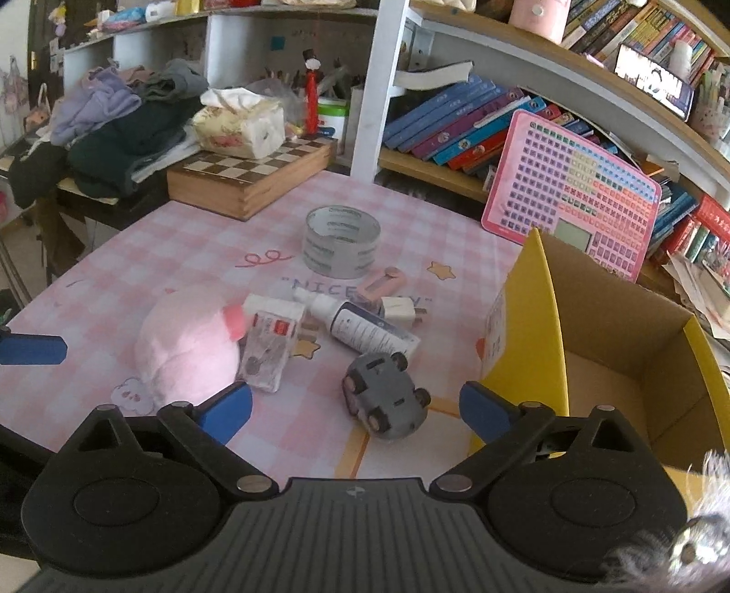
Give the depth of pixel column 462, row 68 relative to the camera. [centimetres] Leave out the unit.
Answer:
42.9
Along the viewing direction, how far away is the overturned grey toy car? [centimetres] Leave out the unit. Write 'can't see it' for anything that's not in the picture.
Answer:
21.5
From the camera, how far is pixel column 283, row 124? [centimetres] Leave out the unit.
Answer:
47.6
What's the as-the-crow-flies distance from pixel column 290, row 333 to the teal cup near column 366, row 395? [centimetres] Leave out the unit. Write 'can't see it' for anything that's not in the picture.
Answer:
can't see it
